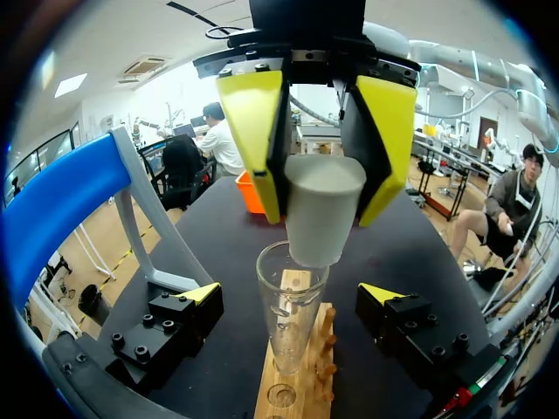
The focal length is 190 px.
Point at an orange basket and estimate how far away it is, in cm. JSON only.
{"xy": [245, 183], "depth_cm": 40.4}
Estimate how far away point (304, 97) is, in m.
4.17
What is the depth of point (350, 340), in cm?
19.6
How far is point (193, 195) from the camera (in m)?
1.18
